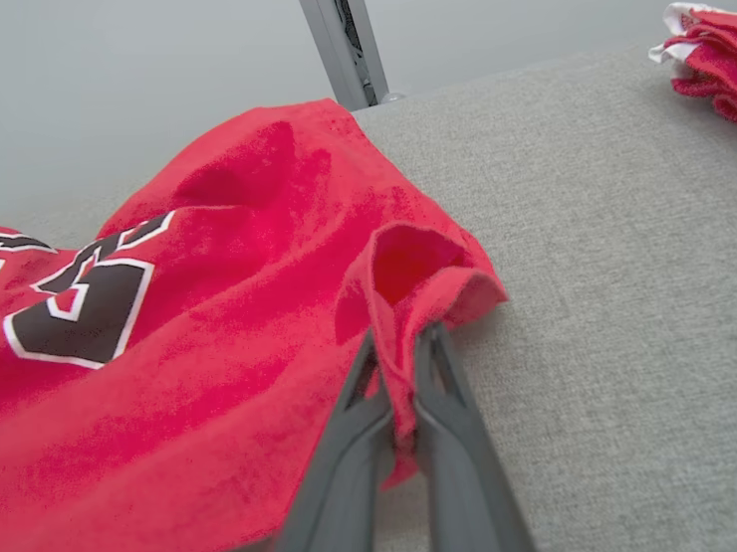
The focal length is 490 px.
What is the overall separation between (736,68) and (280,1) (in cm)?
49.5

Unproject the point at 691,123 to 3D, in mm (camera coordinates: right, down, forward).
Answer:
(151, -71, 220)

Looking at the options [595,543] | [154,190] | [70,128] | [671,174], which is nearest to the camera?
[595,543]

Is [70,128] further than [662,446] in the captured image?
Yes

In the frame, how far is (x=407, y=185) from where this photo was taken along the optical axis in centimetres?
20.2

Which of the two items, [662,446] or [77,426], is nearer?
[662,446]

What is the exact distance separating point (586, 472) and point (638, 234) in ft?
0.318

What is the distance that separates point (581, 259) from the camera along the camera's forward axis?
0.179 metres

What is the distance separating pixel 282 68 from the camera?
2.001 feet

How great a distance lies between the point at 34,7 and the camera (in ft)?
1.850

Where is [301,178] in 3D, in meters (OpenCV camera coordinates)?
(-0.030, -0.044, 0.224)

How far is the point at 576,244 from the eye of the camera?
18.5cm

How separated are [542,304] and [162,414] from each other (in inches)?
5.21

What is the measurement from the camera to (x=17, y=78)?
0.619 meters

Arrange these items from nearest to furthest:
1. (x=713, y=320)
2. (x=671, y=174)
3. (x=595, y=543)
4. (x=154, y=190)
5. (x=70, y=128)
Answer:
1. (x=595, y=543)
2. (x=713, y=320)
3. (x=671, y=174)
4. (x=154, y=190)
5. (x=70, y=128)

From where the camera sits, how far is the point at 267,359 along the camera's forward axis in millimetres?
169

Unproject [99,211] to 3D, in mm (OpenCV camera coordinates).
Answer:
(-175, -42, 331)

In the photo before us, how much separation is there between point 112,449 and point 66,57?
0.610 metres

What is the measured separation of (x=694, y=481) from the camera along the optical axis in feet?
0.391

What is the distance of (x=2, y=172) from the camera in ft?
2.329

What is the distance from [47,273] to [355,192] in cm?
14.5

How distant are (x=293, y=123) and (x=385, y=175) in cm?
5.6
